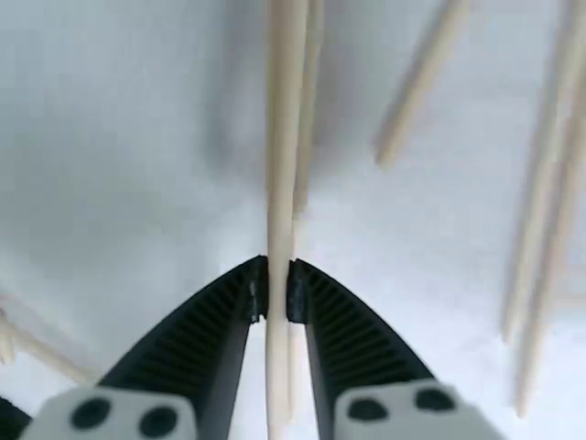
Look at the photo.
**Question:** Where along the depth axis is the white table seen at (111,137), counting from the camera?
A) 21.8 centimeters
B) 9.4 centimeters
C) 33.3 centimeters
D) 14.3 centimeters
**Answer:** D

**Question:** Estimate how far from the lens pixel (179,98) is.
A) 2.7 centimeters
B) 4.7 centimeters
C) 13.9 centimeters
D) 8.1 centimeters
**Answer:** C

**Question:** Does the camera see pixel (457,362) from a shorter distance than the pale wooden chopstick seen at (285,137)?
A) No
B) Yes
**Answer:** A

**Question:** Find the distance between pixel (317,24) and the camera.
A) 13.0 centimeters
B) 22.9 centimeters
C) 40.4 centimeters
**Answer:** A

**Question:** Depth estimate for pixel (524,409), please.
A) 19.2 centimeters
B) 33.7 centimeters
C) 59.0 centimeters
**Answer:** A

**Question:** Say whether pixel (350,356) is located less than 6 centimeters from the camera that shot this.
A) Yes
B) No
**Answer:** B

